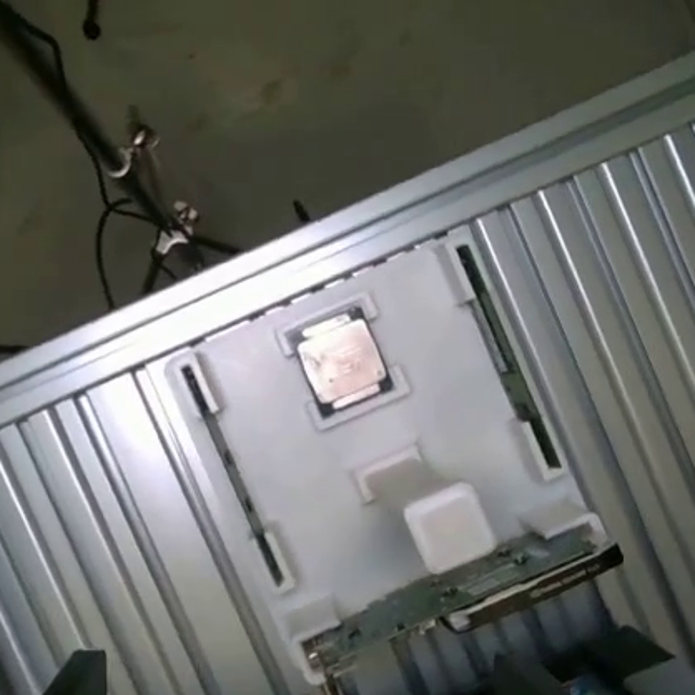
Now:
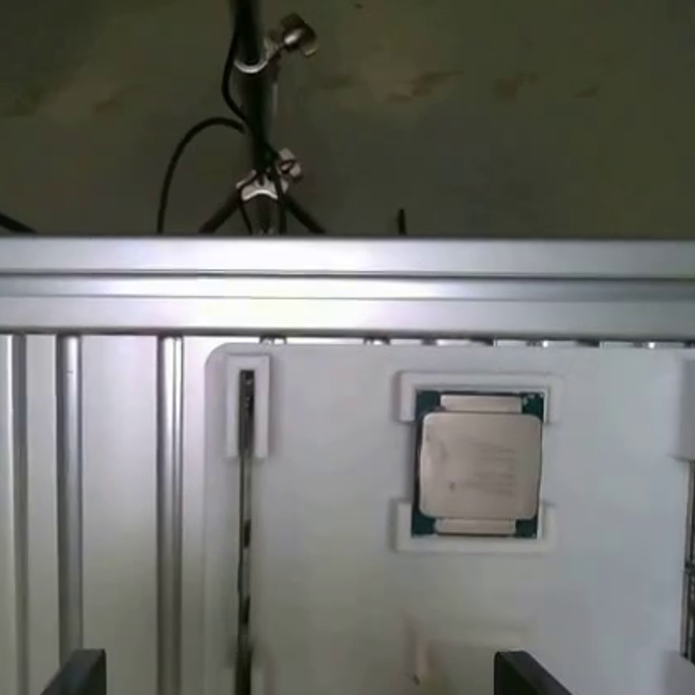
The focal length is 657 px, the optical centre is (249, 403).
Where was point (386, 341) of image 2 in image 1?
[263, 315]
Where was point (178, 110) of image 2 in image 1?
[84, 202]
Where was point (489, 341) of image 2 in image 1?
[322, 288]
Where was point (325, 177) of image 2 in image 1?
[219, 207]
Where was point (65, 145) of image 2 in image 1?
[7, 270]
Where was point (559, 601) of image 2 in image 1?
[428, 418]
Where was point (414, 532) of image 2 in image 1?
[324, 416]
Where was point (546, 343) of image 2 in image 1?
[355, 274]
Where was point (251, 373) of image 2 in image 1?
[188, 367]
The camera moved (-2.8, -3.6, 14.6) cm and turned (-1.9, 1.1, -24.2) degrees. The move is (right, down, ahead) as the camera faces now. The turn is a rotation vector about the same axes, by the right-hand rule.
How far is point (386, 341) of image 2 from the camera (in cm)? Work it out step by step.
Match in image 1: (263, 315)
Lens distortion: small
Corrected for the turn = (263, 315) rotated by (1.9, -1.1, 24.2) degrees = (290, 304)
Shift in x = 290 - 386 = -96 px
Pixels from centre = 290 - 249 = 41 px
Depth = (focal length * move right - pixels from centre * move ahead) / shift = (657 * (-2.8) - 41 * 14.6) / (-96) = (-1839.6 - 598.6) / (-96) = -2438.2 / (-96) = 25.4 cm
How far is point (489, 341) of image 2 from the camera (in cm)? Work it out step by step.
Match in image 1: (322, 288)
Lens distortion: small
Corrected for the turn = (322, 288) rotated by (1.9, -1.1, 24.2) degrees = (355, 304)
Shift in x = 355 - 489 = -134 px
Pixels from centre = 355 - 249 = 106 px
Depth = (focal length * move right - pixels from centre * move ahead) / shift = (657 * (-2.8) - 106 * 14.6) / (-134) = (-1839.6 - 1547.6) / (-134) = -3387.2 / (-134) = 25.3 cm
